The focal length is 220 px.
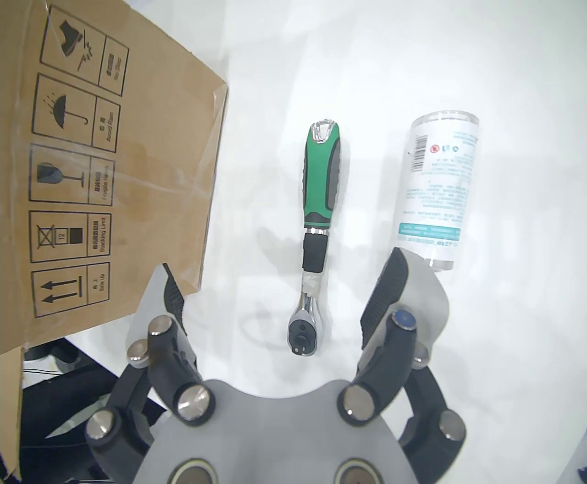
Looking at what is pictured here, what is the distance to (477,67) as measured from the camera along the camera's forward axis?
146 millimetres

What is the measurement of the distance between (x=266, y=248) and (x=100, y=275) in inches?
5.65

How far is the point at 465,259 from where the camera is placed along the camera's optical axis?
0.16 metres

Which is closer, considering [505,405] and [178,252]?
[505,405]

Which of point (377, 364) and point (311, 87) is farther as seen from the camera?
point (311, 87)

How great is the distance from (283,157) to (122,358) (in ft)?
1.47

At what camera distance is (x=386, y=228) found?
0.19 metres

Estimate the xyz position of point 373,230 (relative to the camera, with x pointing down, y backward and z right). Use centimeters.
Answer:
(-1.0, -19.2, 7.0)

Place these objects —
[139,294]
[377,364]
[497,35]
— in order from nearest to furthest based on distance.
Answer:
[377,364], [497,35], [139,294]

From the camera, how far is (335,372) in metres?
0.22

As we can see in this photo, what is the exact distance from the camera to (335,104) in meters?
0.20

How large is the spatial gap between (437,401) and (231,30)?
347mm

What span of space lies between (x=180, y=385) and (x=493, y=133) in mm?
228

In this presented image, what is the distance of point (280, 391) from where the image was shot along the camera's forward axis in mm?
247

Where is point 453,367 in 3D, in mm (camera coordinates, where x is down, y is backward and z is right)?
(98, -173, 129)

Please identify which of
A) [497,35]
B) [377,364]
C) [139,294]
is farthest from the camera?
[139,294]

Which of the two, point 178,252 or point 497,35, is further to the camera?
point 178,252

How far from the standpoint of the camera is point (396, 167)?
0.588ft

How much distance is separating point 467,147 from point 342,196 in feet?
0.31

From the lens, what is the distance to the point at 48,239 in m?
0.14

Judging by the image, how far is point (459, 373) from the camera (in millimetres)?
171

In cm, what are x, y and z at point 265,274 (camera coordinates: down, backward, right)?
(3.5, -24.3, -2.8)

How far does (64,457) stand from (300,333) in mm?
919
